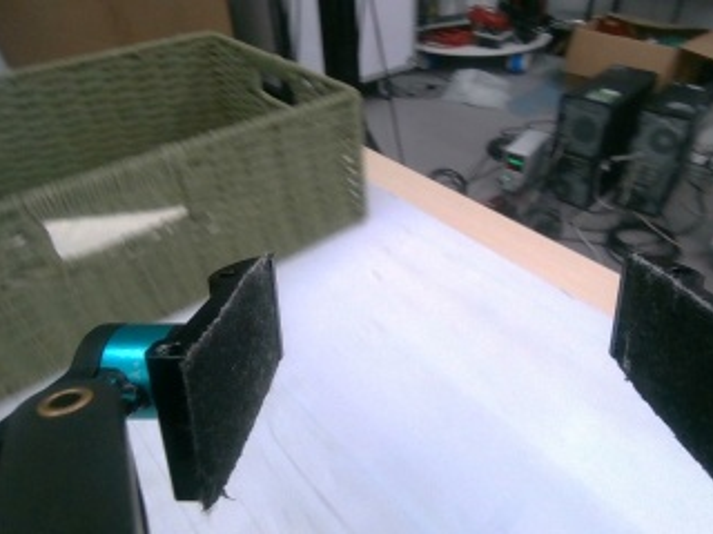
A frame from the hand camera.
[INFO] the spot at pixel [580, 354] vs the spot at pixel [462, 167] closest: the spot at pixel [580, 354]
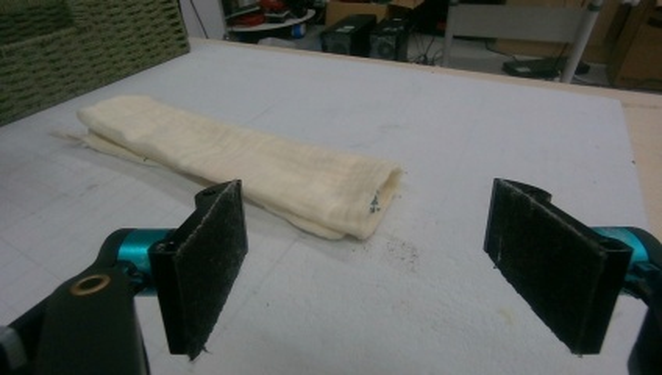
[INFO] the spot at pixel [220, 236] vs the spot at pixel [245, 197] closest: the spot at pixel [220, 236]
